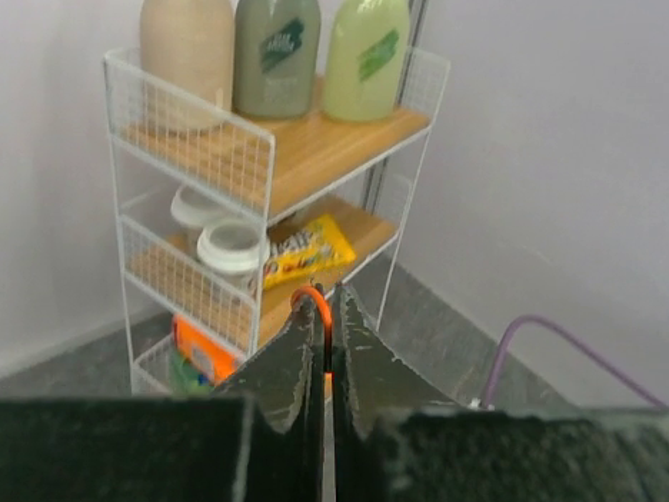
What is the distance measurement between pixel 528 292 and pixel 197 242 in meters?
0.59

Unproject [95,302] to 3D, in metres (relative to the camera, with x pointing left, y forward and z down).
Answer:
(0.357, 0.839, 0.076)

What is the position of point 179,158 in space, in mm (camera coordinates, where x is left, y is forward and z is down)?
(138, 497, -83)

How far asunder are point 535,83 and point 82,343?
0.78 metres

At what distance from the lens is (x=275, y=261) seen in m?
0.61

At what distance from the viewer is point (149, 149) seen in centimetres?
51.0

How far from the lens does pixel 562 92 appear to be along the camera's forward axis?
31.41 inches

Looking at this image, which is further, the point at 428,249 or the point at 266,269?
the point at 428,249

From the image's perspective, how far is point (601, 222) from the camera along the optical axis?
0.81 metres

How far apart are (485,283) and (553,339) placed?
0.15 meters

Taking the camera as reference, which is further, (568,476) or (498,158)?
(498,158)

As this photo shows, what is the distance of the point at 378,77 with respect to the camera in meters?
0.58

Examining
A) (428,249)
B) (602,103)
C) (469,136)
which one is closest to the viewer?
(602,103)

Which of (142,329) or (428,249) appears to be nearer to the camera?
(142,329)

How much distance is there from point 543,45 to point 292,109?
1.430ft

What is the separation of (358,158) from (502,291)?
0.53 m

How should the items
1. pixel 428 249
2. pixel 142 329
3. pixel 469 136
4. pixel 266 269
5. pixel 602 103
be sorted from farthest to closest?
pixel 428 249 > pixel 469 136 > pixel 142 329 > pixel 602 103 > pixel 266 269

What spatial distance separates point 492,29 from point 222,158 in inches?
21.77

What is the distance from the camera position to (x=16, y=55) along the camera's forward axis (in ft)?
1.94

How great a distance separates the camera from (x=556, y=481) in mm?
31

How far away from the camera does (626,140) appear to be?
2.467 feet

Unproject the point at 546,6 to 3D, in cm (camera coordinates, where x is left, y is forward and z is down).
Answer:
(-30.2, 77.6, -34.8)

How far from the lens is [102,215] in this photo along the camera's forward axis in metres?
0.77
